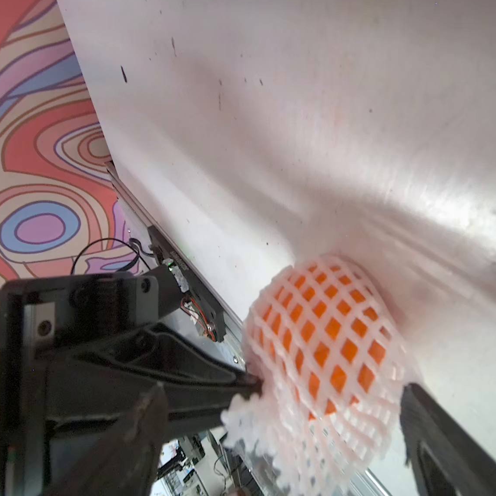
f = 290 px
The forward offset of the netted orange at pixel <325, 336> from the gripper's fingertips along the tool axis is 0.03 metres.
